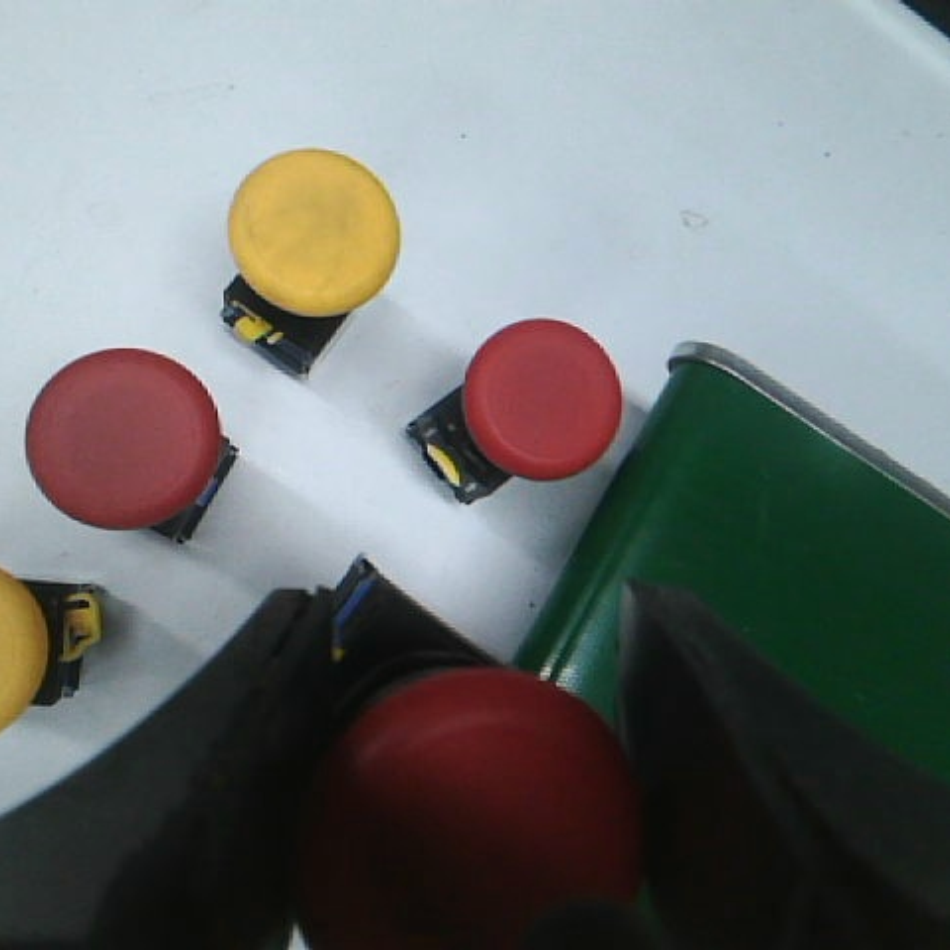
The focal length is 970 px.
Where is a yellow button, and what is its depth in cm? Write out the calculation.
Position in the image: (315, 226)
Edge pixels: (230, 232), (398, 232)
Size in the image = 398 - 230 = 168 px
Actual size ~ 3.7 cm
Distance from the camera = focal length * actual size / size in the image = 970 * 3.7 / 168 = 21.4 cm
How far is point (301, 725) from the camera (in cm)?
10.6
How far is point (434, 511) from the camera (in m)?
0.290
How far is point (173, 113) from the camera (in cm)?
28.8
